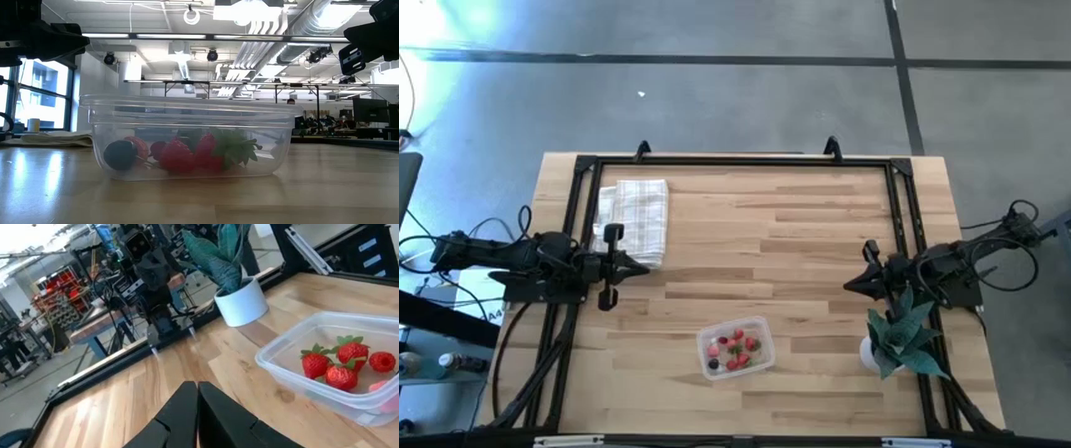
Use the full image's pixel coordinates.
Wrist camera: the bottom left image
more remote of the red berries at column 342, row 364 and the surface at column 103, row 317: the surface at column 103, row 317
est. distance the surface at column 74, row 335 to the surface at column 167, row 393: 141.0 cm
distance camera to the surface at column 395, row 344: 33.6 cm
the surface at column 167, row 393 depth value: 53.2 cm
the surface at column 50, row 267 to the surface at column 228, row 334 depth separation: 396.1 cm
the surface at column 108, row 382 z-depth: 72.5 cm
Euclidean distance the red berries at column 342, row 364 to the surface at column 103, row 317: 163.2 cm
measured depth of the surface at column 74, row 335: 175.1 cm
